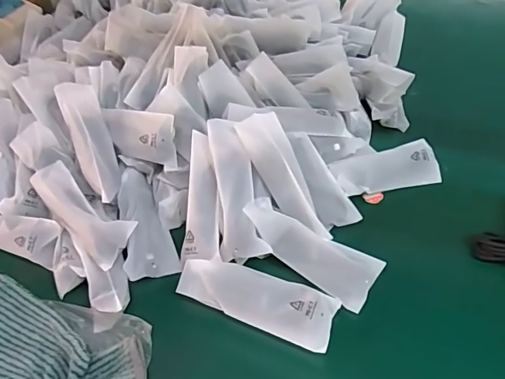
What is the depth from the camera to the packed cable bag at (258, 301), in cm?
45.2
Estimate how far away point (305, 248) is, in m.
0.465
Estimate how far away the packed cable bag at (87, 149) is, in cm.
54.5
